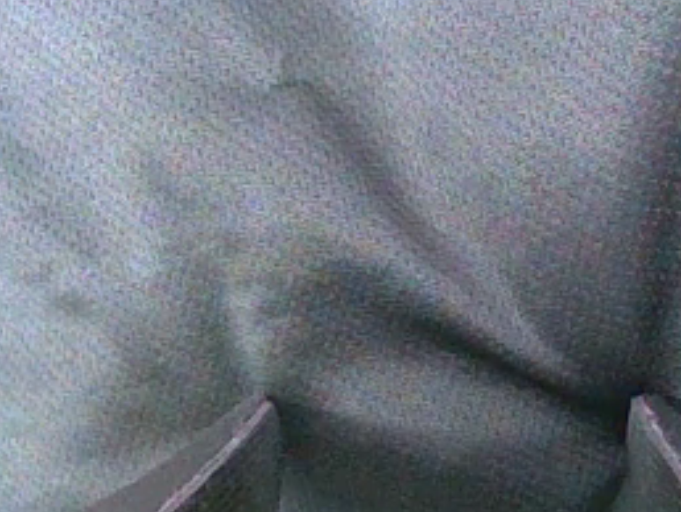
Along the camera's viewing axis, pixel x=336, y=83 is 157 mm out.
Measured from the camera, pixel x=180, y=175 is 164 mm away.
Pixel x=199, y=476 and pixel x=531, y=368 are 57 mm apart.
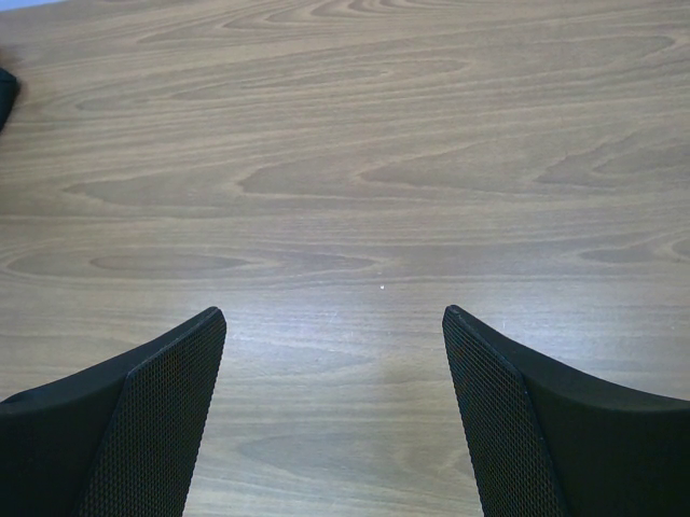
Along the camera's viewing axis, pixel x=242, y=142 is 378 mm out.
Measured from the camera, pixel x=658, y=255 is 283 mm away.
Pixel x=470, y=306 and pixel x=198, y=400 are 221 mm apart.
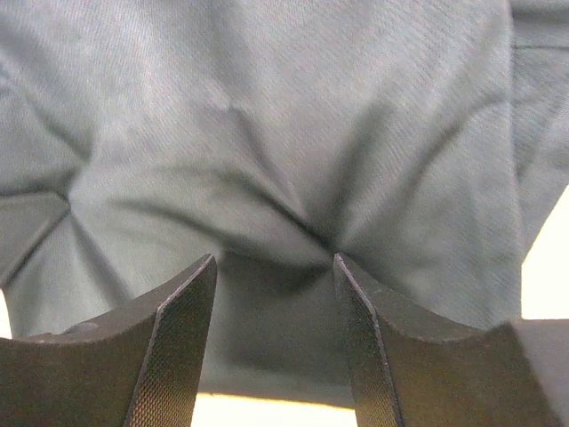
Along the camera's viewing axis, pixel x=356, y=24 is 135 mm out.
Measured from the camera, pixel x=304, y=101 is 144 mm away.
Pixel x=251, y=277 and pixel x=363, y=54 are 106 mm apart.
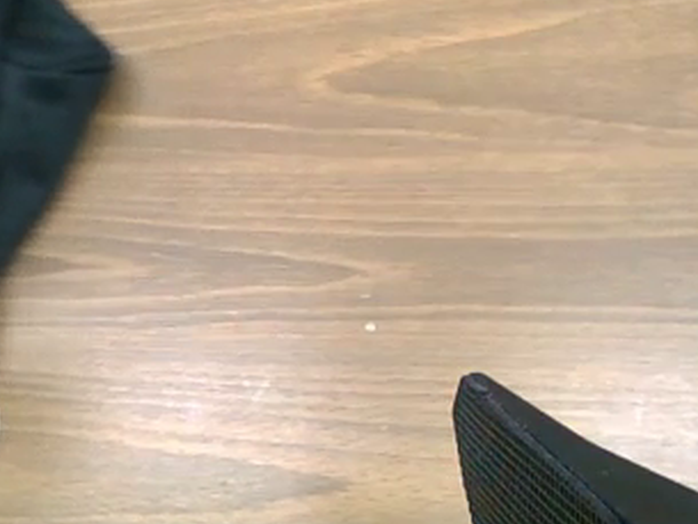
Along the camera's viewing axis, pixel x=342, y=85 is 334 mm out.
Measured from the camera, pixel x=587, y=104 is 321 mm away.
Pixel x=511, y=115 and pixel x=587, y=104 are 26 mm apart.
